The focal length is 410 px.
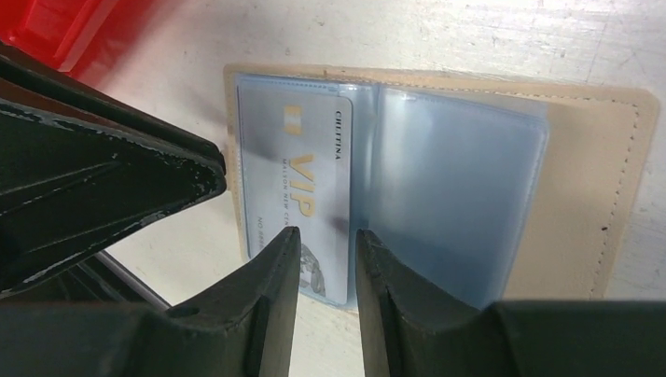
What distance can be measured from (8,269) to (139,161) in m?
0.051

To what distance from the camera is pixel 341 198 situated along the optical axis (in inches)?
6.09

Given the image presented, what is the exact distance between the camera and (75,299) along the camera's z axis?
384 millimetres

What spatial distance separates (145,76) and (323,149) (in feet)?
0.458

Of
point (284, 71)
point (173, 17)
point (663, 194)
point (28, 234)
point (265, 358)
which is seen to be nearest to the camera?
point (265, 358)

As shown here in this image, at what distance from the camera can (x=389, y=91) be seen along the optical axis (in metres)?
0.136

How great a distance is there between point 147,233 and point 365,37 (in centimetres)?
22.3

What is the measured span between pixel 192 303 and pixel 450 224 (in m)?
0.085

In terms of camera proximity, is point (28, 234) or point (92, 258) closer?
point (28, 234)

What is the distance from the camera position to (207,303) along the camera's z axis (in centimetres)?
7.8

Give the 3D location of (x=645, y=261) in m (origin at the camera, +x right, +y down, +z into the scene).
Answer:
(0.086, 0.020, 0.109)

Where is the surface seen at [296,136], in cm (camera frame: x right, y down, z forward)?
(-1.4, -2.0, 15.9)

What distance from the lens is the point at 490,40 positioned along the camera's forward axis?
11.8 centimetres

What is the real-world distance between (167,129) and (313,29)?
0.066 metres

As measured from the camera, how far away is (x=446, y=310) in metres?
0.075

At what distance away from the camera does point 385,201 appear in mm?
146

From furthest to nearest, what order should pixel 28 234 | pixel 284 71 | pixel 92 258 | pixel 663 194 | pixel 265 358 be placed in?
pixel 92 258 > pixel 284 71 > pixel 28 234 > pixel 663 194 > pixel 265 358

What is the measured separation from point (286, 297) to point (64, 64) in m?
0.204

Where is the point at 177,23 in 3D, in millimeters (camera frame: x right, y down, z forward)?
(-78, -82, 201)

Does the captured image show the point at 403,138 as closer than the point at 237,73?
Yes

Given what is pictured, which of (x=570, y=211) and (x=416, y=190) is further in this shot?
(x=416, y=190)

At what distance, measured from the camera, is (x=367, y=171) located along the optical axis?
0.485 feet

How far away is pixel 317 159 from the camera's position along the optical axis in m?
0.156
